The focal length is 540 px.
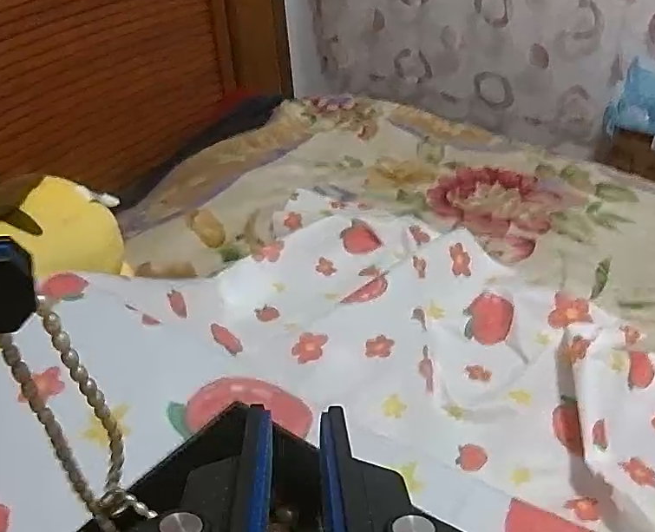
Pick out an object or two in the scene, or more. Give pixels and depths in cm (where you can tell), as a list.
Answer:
- beige bead necklace (71, 361)
- strawberry-print sheet (514, 384): 59.1 cm

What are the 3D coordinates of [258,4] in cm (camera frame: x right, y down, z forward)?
(-25.5, -102.7, 190.9)

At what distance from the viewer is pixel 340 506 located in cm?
8.6

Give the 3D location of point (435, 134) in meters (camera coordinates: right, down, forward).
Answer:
(0.261, -0.314, 1.238)

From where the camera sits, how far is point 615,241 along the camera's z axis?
882 millimetres

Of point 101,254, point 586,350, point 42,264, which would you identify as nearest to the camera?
point 586,350

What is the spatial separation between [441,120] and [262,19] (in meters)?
1.051

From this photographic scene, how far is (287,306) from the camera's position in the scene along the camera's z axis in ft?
2.420

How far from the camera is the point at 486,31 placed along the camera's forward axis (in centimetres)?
174.7

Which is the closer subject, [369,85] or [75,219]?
[75,219]

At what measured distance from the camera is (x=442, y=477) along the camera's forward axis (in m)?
0.236

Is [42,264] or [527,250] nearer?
[42,264]

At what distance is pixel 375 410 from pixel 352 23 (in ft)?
6.159

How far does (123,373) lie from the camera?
31.2 centimetres

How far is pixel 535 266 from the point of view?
83.5cm

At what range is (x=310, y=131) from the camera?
1.215 m

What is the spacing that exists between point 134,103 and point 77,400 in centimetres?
87.8

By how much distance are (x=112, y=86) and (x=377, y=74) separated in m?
1.361
